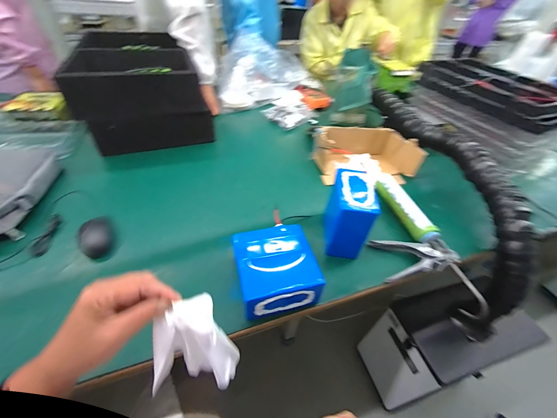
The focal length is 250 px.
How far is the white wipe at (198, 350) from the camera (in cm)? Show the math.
Edges: (207, 293), (153, 396)
Real size ≈ 13.8 cm
Size in pixels = √((207 - 153)² + (396 - 293)²) = 116 px
Depth = focal length × real size / size in pixels = 250 × 13.8 / 116 = 29.7 cm
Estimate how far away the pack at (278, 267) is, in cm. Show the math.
Edges: (271, 227), (288, 311)
Real size ≈ 16.9 cm
Size in pixels = √((288 - 271)² + (311 - 227)²) = 86 px
Depth = focal length × real size / size in pixels = 250 × 16.9 / 86 = 49.1 cm
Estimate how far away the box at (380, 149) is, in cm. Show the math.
Edges: (311, 155), (427, 155)
Real size ≈ 38.2 cm
Size in pixels = 427 - 311 = 116 px
Depth = focal length × real size / size in pixels = 250 × 38.2 / 116 = 82.3 cm
